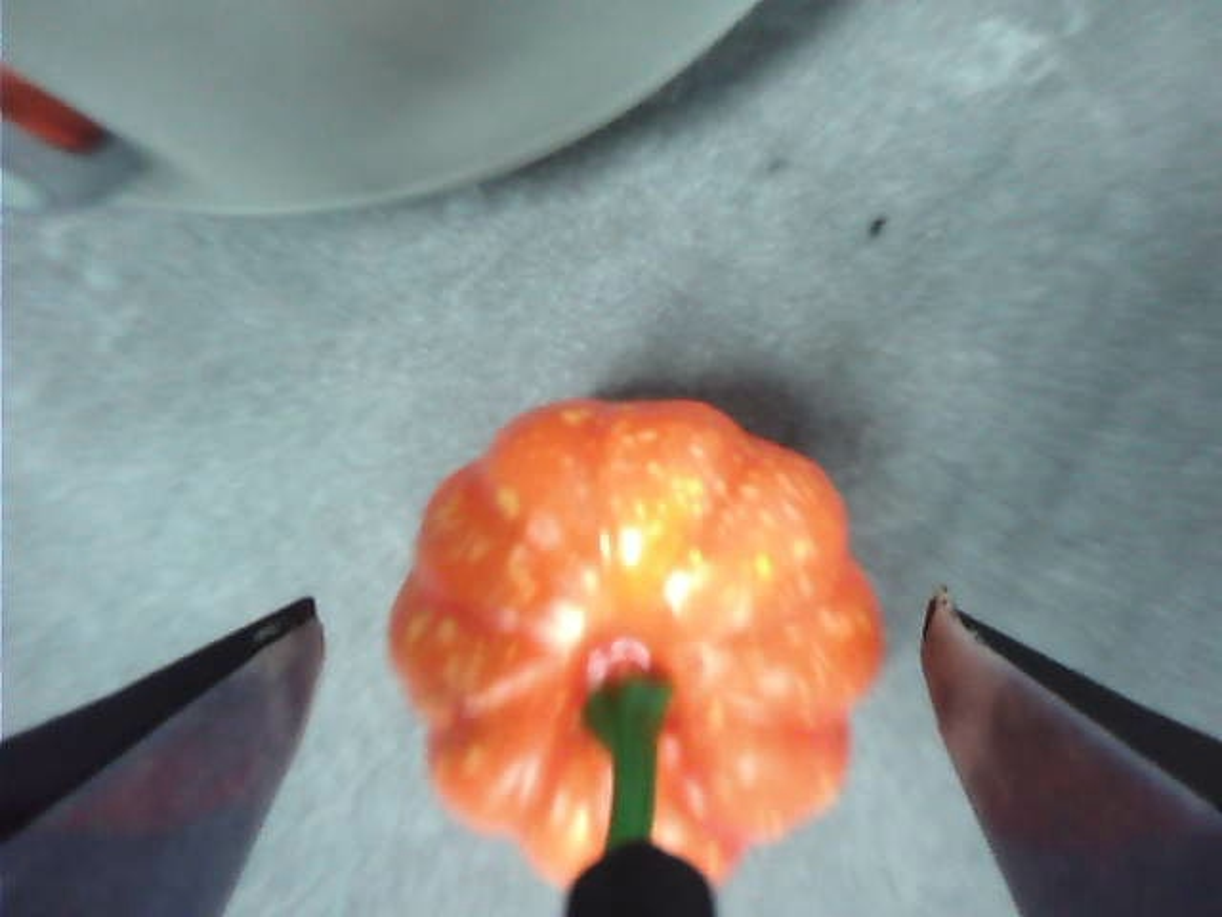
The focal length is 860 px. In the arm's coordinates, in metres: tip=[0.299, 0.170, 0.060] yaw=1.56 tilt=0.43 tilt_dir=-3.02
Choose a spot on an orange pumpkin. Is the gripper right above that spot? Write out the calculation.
Orange pumpkin: at (625, 539)
Where the gripper would land: (625, 622)
Error right in the picture ≈ 0.000 m
Error up in the picture ≈ 0.014 m
Picture right, in the arm's axes = (cos(yaw), sin(yaw)) = (cos(1.56), sin(1.56)) = (0.011, 1.000)
Picture up, in the arm's axes = (-sin(yaw), cos(yaw)) = (-1.000, 0.011)
Move = error right · picture right + error up · picture up = 0.000 · (0.011, 1.000) + 0.014 · (-1.000, 0.011) = (-0.014, 0.000) m
Target = tip + move = (0.299, 0.170) + (-0.014, 0.000) = (0.285, 0.170) m
Distance to move = √((-0.014)² + 0.000²) = 0.014 m
Lined up (within 0.02 m)? 0.014 < 0.02, so yes
